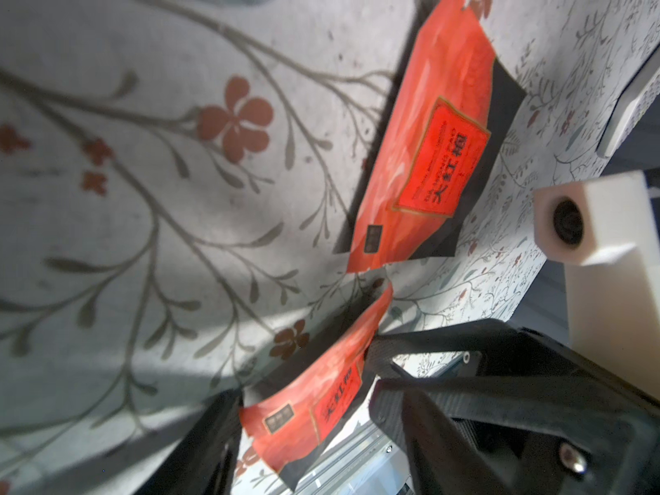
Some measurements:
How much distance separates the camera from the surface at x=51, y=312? 48 millimetres
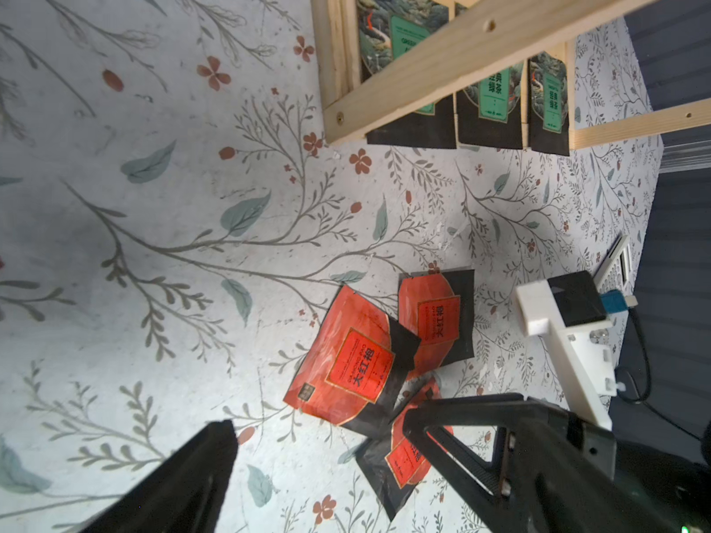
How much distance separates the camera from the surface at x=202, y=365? 163 millimetres
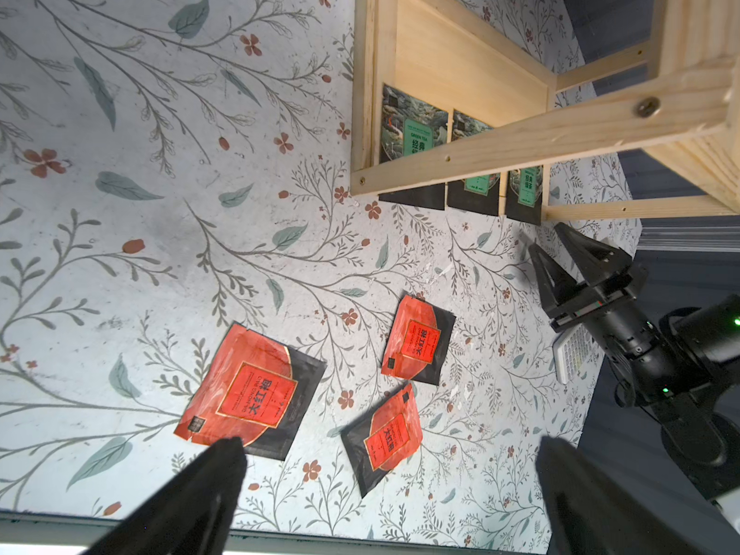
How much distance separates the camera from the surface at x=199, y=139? 214 millimetres
